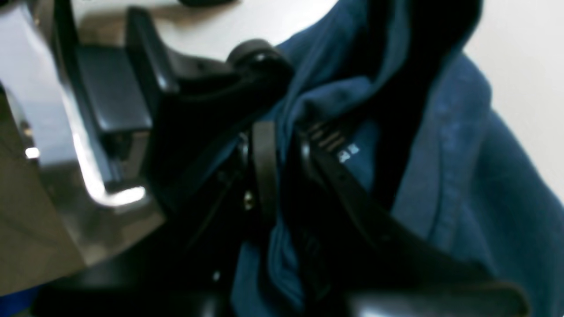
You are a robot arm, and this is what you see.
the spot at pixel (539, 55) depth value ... 164 mm
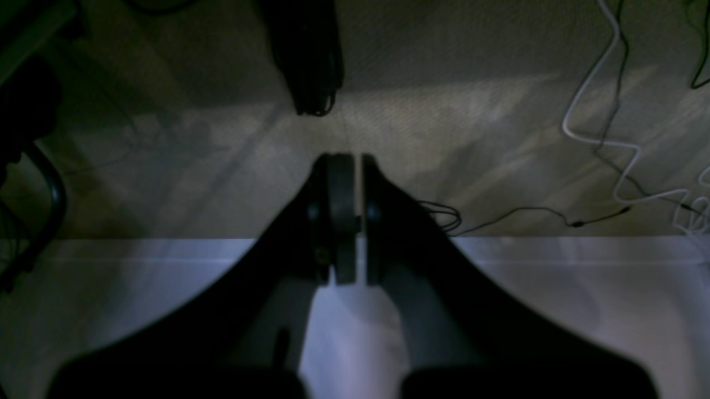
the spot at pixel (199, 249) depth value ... 1252 mm
